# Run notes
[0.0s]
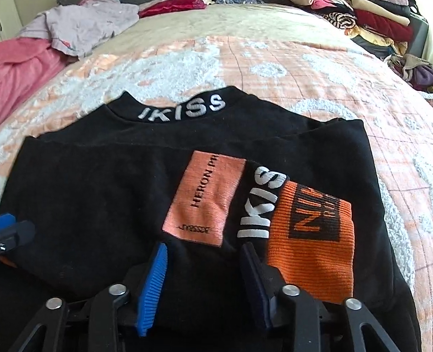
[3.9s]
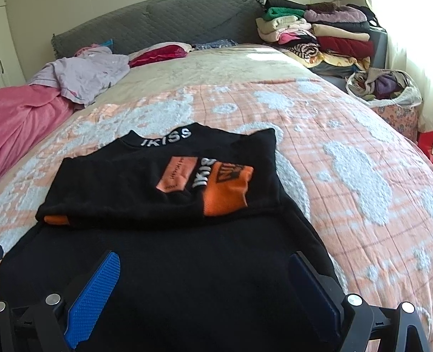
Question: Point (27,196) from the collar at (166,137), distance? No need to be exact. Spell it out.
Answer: thirty-three centimetres

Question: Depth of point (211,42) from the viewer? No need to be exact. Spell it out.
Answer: one hundred seventy-three centimetres

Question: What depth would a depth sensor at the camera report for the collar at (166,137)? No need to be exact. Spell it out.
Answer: thirty-eight centimetres

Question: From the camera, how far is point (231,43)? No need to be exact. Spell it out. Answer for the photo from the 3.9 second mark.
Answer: one hundred sixty-four centimetres

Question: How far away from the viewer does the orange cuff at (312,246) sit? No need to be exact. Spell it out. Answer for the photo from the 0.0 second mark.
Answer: eleven centimetres

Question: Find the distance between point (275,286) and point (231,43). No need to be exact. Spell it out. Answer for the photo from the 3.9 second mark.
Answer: one hundred ninety-three centimetres

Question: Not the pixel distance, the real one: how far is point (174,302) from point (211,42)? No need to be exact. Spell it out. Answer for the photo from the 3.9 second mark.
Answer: two hundred six centimetres

